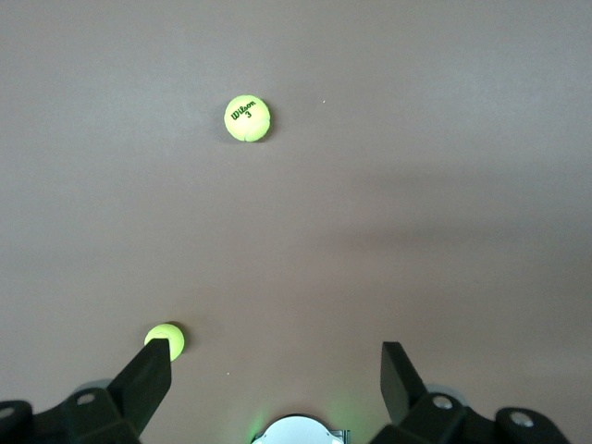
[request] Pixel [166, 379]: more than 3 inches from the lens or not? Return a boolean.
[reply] True
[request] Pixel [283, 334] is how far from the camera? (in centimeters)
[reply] 67.1 centimeters.
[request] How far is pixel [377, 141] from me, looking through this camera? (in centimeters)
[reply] 58.8 centimeters.
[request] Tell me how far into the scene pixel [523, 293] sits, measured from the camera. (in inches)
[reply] 25.7 inches.
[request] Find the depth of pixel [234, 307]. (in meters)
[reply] 0.658 meters.
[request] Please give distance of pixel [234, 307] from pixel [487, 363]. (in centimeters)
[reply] 49.6 centimeters.
